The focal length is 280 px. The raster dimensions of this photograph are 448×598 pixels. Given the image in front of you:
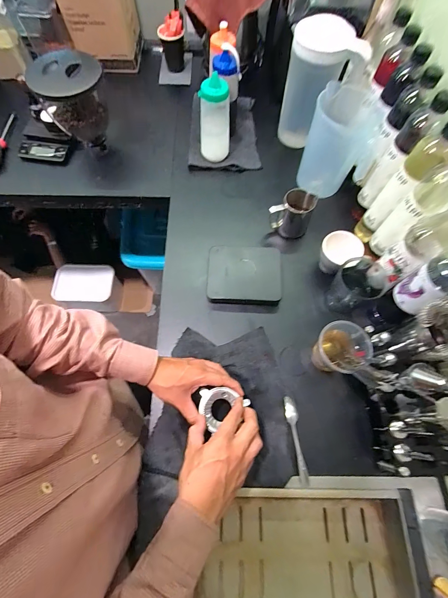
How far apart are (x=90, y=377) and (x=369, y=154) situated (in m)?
0.661

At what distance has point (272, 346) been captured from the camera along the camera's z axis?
56.1cm

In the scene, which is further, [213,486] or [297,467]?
[297,467]

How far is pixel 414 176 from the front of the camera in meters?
0.481

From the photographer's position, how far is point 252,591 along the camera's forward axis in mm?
451

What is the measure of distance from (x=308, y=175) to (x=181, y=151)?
0.361m

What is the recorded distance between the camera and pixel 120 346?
435mm

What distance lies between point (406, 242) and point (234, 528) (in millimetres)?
582

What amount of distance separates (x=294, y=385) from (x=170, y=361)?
246mm

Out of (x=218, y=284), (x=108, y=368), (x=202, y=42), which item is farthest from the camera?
(x=202, y=42)

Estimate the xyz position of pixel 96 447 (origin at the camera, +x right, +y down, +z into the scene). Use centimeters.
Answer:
(-16.2, 18.9, 35.2)

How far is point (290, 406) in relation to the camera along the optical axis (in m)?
0.521

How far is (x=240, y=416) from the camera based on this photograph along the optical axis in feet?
1.366

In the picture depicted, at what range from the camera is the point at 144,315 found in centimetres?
158.3

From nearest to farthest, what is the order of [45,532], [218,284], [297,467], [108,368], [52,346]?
[45,532]
[52,346]
[108,368]
[297,467]
[218,284]

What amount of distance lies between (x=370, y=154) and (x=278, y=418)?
53.5 cm

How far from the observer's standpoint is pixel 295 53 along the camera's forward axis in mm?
607

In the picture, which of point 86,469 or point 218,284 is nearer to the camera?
point 86,469

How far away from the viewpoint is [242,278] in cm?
58.8

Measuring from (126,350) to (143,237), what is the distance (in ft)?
2.826

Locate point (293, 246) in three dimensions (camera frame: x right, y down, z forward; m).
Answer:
(0.170, -0.129, 0.674)

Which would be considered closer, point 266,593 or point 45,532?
point 45,532

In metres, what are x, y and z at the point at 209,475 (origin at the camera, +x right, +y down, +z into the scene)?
(-0.018, 0.225, 0.353)
